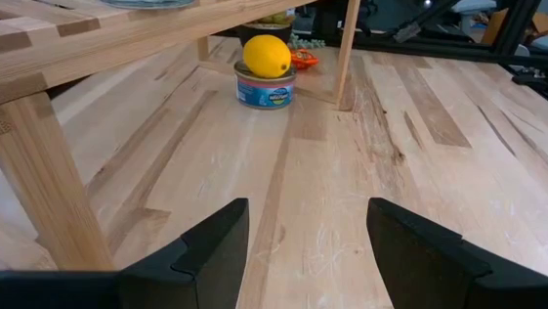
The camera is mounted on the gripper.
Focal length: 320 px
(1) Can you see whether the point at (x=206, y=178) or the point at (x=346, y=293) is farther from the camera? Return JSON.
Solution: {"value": "point at (x=206, y=178)"}
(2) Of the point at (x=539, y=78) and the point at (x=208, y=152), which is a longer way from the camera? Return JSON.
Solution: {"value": "point at (x=539, y=78)"}
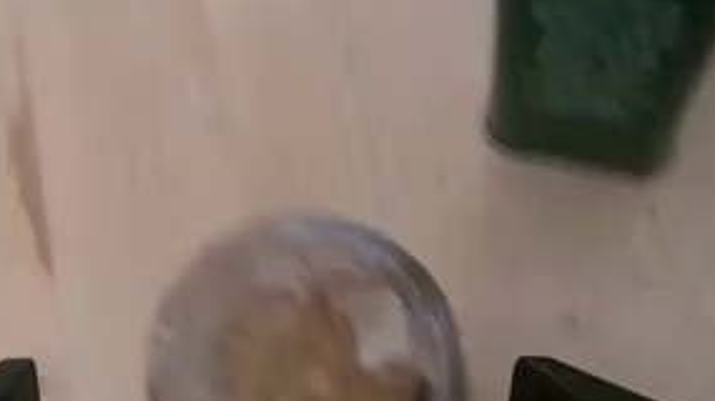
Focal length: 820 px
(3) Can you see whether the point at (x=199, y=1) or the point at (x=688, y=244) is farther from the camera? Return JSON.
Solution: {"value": "point at (x=199, y=1)"}
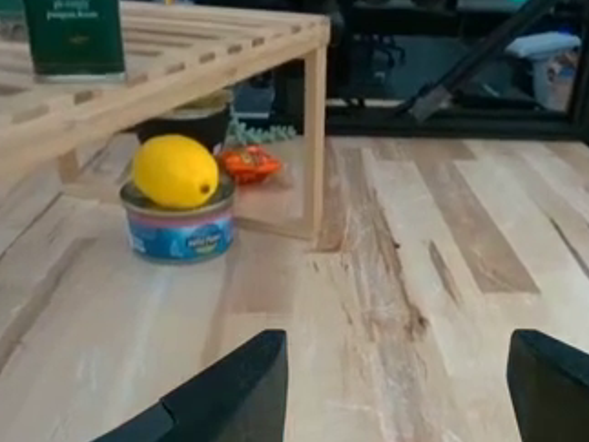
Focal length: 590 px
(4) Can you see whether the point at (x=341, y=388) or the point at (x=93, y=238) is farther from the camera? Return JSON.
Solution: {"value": "point at (x=93, y=238)"}
